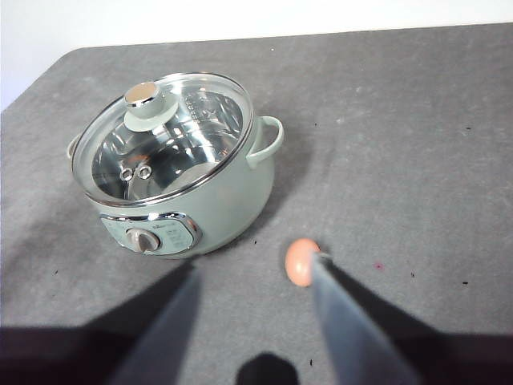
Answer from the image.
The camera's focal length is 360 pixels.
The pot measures 22.3 centimetres across.
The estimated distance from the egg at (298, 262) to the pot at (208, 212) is 11.7 centimetres.
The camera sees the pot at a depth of 41.2 centimetres.
